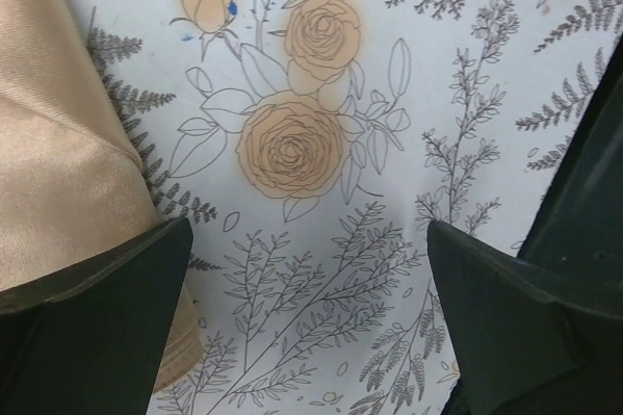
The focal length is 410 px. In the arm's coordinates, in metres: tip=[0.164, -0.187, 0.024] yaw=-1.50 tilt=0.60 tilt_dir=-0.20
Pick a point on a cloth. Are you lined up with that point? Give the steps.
Cloth: at (68, 197)
Where the gripper would land if lowered vertically: (302, 217)
Gap right in the picture: about -0.074 m
Gap up in the picture: about 0.021 m
Picture right, in the arm's axes = (cos(yaw), sin(yaw)) = (cos(-1.50), sin(-1.50)) = (0.071, -0.997)
Picture up, in the arm's axes = (-sin(yaw), cos(yaw)) = (0.997, 0.071)
Move = gap right * picture right + gap up * picture up = -0.074 * (0.071, -0.997) + 0.021 * (0.997, 0.071) = (0.016, 0.075) m
New position = tip + move = (0.164, -0.187) + (0.016, 0.075) = (0.180, -0.112) m
Distance to move = sqrt(0.016^2 + 0.075^2) = 0.077 m
Lined up (within 0.02 m)? 0.077 >= 0.02, so no
